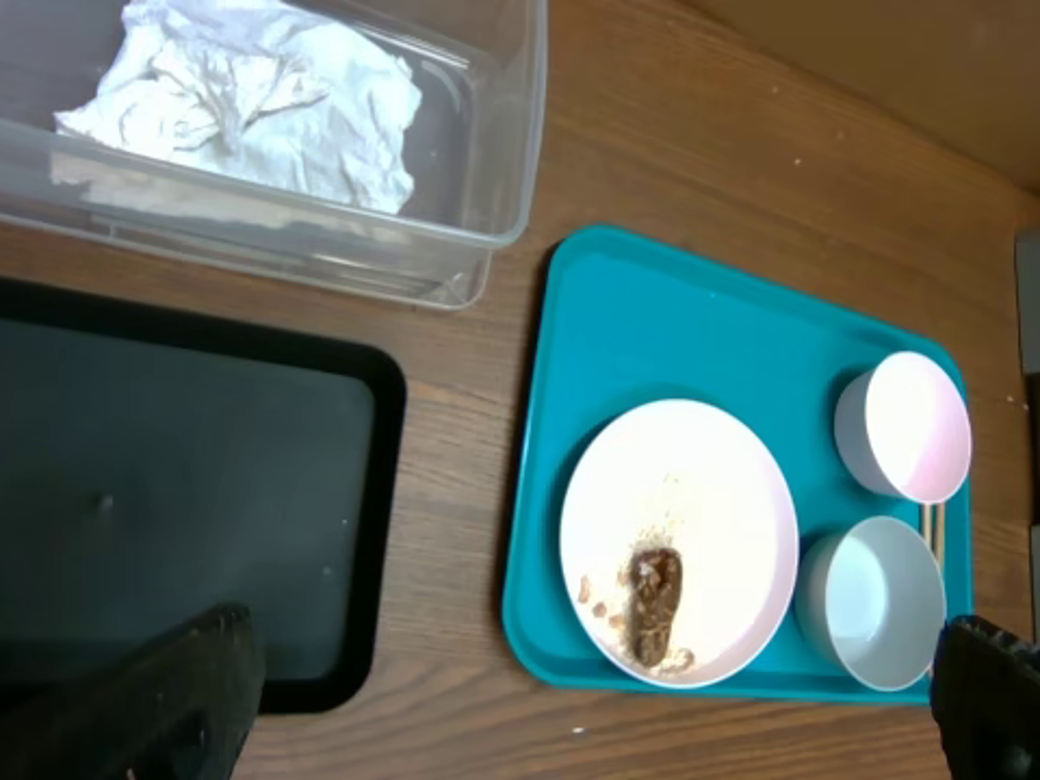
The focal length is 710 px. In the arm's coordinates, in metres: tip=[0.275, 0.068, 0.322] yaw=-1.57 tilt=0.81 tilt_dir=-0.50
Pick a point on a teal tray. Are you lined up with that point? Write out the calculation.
Teal tray: at (668, 326)
Spot straight below the gripper: (325, 577)
Error right in the image: about 0.221 m
Error up in the image: about 0.178 m
Image right, in the arm's axes = (cos(yaw), sin(yaw)) = (cos(-1.57), sin(-1.57)) = (0.001, -1.000)
Image up, in the arm's axes = (-sin(yaw), cos(yaw)) = (1.000, 0.001)
Move = error right * image right + error up * image up = 0.221 * (0.001, -1.000) + 0.178 * (1.000, 0.001) = (0.178, -0.221) m
New position = tip + move = (0.275, 0.068) + (0.178, -0.221) = (0.453, -0.153) m
Distance to move = sqrt(0.178^2 + (-0.221)^2) = 0.284 m
Lined up (within 0.02 m)? 0.284 >= 0.02, so no
